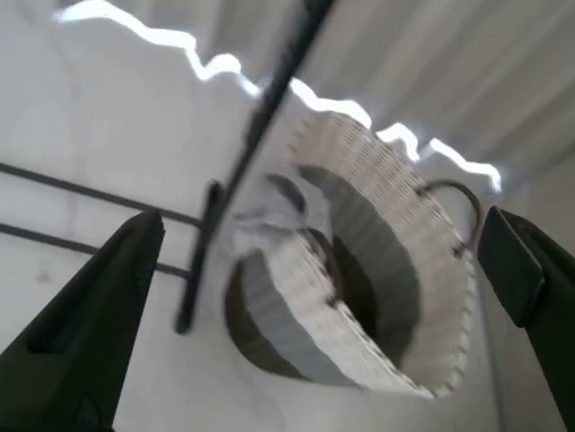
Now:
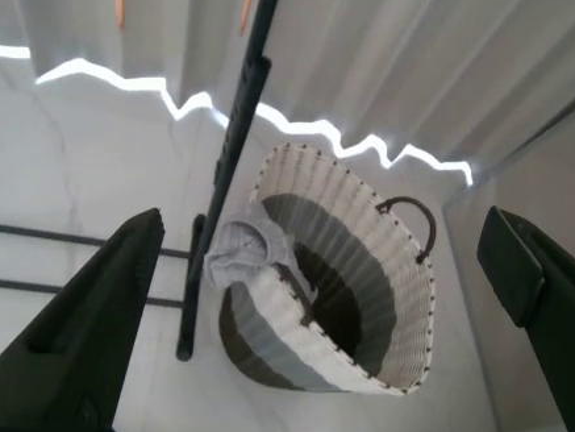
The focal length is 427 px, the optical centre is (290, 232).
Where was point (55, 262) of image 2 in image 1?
[54, 210]
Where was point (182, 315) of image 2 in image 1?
[185, 285]
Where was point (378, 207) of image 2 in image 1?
[418, 190]
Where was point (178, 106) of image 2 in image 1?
[204, 63]
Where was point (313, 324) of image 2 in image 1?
[342, 305]
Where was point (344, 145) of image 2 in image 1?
[373, 129]
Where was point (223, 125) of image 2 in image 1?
[249, 91]
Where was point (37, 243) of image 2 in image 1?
[37, 188]
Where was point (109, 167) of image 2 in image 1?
[124, 120]
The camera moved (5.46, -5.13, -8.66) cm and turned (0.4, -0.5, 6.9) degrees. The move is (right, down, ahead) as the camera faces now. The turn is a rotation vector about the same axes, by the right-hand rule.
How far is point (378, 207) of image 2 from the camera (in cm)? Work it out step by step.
Match in image 1: (418, 190)
Lens distortion: small
Without the rotation = (418, 190) rotated by (-0.4, 0.5, -6.9) degrees = (416, 178)
Shift in x = 416 - 378 = 38 px
Pixels from centre = 416 - 290 = 126 px
Depth = (focal length * move right - pixels from centre * move ahead) / shift = (427 * 5.46 - 126 * (-8.66)) / 38 = (2331.42 - (-1091.16)) / 38 = 3422.58 / 38 = 90.1 cm
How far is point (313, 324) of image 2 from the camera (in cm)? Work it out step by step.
Match in image 1: (342, 305)
Lens distortion: small
Without the rotation = (342, 305) rotated by (-0.4, 0.5, -6.9) degrees = (354, 301)
Shift in x = 354 - 313 = 41 px
Pixels from centre = 354 - 290 = 64 px
Depth = (focal length * move right - pixels from centre * move ahead) / shift = (427 * 5.46 - 64 * (-8.66)) / 41 = (2331.42 - (-554.24)) / 41 = 2885.66 / 41 = 70.4 cm
